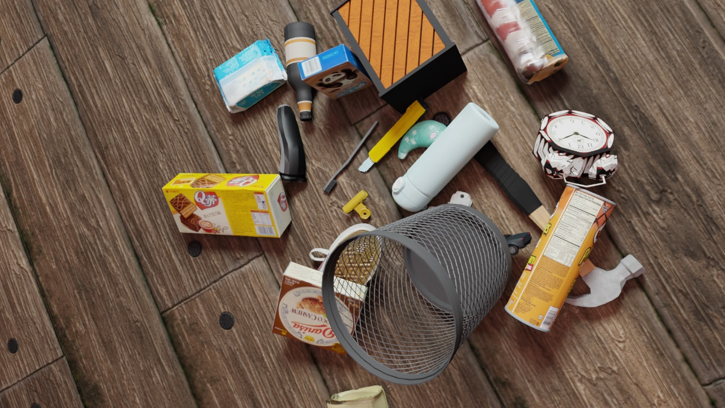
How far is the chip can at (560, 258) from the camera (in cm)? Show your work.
Edges: (592, 192), (525, 324)
Real span across the line of sight ≈ 22.5 cm
Span in the image = sqrt((592 - 525)^2 + (324 - 192)^2) = 148 px
Focal length ≈ 520 px
Distance from the camera = focal length * real span / span in the image = 520 * 22.5 / 148 = 79.1 cm
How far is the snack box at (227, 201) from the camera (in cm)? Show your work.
Edges: (167, 203), (289, 206)
Real span across the line of sight ≈ 23.6 cm
Span in the image = sqrt((289 - 167)^2 + (206 - 203)^2) = 122 px
Distance from the camera = focal length * real span / span in the image = 520 * 23.6 / 122 = 100.6 cm
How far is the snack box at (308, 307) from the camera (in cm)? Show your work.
Edges: (279, 296), (356, 320)
Real span across the line of sight ≈ 14.2 cm
Span in the image = sqrt((356 - 279)^2 + (320 - 296)^2) = 81 px
Distance from the camera = focal length * real span / span in the image = 520 * 14.2 / 81 = 91.2 cm
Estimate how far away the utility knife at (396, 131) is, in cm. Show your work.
Edges: (423, 101), (360, 172)
Real span across the line of sight ≈ 17.2 cm
Span in the image = sqrt((423 - 360)^2 + (172 - 101)^2) = 95 px
Distance from the camera = focal length * real span / span in the image = 520 * 17.2 / 95 = 94.1 cm
